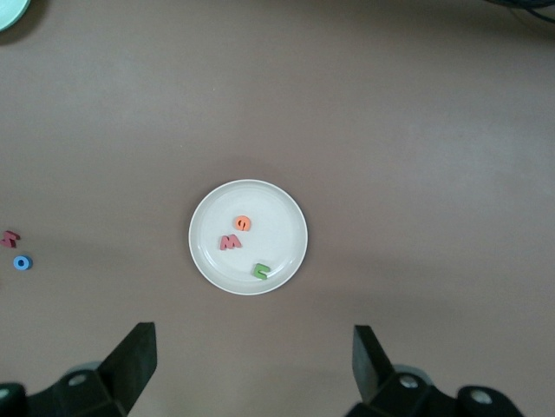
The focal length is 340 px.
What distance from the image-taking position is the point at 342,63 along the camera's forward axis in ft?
1.82

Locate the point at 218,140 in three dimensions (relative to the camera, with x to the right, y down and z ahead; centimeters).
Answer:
(-10.3, -11.6, 56.3)

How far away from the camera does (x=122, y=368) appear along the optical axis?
0.381 feet

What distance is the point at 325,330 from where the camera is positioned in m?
0.62

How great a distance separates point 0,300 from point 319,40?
708mm

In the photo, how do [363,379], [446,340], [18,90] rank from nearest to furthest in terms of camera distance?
[363,379] < [18,90] < [446,340]

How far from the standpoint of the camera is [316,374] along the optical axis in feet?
2.08

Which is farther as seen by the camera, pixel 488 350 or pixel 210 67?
pixel 488 350

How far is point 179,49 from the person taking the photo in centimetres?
53.9

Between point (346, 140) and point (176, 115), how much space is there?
0.944ft

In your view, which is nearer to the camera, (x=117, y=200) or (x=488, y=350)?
(x=117, y=200)

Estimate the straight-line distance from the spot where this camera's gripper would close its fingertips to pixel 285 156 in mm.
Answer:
435

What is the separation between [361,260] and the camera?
1.980 feet

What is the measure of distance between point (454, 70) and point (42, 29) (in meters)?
0.68

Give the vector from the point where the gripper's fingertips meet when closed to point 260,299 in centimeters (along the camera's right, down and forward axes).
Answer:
(-2.4, 10.2, 44.2)

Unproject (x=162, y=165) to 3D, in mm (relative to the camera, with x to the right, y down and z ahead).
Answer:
(-197, -75, 564)

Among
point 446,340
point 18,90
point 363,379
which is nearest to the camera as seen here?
point 363,379

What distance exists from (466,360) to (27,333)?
817mm

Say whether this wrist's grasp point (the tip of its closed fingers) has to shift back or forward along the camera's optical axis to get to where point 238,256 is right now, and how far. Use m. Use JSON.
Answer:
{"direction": "forward", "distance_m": 0.423}

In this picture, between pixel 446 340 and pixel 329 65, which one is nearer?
pixel 329 65

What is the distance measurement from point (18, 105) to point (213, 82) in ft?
1.05

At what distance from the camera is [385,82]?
56.2 cm

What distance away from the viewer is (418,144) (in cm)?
57.9

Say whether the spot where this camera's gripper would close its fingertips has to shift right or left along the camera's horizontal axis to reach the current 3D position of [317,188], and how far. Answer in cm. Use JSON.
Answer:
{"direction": "right", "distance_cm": 7.7}

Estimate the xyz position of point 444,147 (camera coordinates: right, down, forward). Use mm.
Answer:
(287, -109, 582)

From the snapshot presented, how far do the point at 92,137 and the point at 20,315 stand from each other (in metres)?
0.34

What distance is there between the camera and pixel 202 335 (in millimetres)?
612
